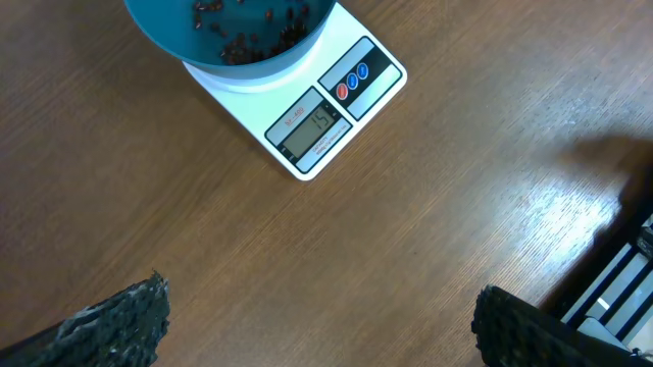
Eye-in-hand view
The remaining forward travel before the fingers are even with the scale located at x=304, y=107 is 24.6 cm.
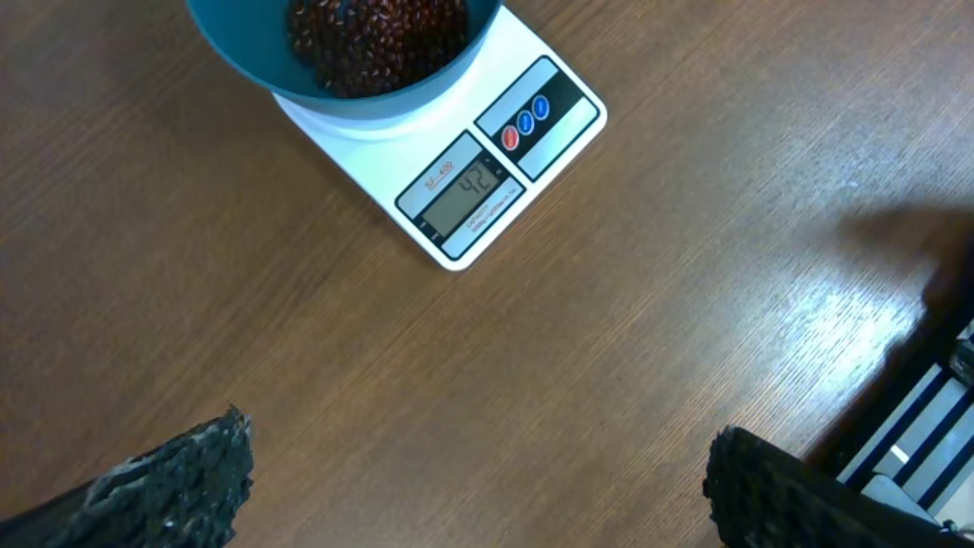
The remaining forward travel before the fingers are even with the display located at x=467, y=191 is 23.9 cm.
